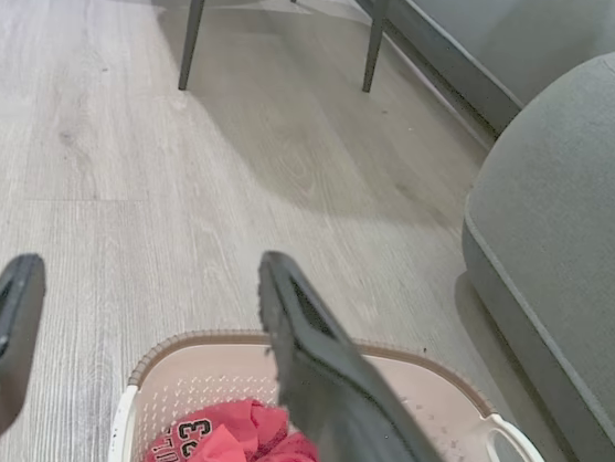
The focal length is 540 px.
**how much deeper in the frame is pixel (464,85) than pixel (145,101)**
17.2 cm

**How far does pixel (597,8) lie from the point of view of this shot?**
87.8 cm

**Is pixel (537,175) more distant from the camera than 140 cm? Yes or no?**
no

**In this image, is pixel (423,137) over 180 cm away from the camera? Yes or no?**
no

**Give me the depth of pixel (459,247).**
86.1 cm

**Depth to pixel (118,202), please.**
74.7 cm

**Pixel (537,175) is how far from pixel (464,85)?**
54.7 cm

